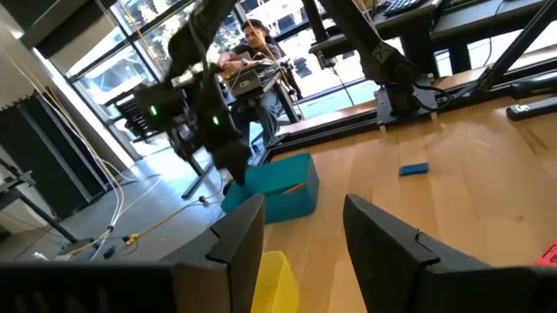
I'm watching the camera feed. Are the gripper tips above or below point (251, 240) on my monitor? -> In the 2D image, the gripper tips are above point (251, 240).
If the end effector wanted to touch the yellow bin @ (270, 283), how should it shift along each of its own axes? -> The gripper should go 2.7 cm left, 26.0 cm down and 23.4 cm forward.
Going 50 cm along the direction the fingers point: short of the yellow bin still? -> No
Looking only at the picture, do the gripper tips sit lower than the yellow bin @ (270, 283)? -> No.
